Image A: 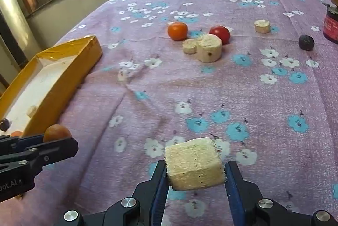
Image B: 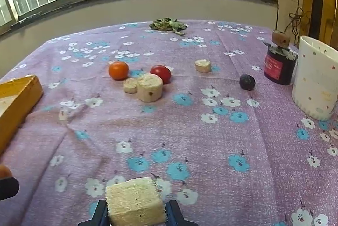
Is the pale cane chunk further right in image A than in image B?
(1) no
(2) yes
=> 2
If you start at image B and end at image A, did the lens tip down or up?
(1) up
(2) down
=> 2
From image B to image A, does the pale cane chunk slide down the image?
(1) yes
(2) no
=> 2
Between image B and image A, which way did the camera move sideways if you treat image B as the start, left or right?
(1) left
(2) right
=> 1
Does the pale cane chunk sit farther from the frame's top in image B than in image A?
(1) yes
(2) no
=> 1
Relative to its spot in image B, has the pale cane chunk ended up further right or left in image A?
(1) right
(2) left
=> 1
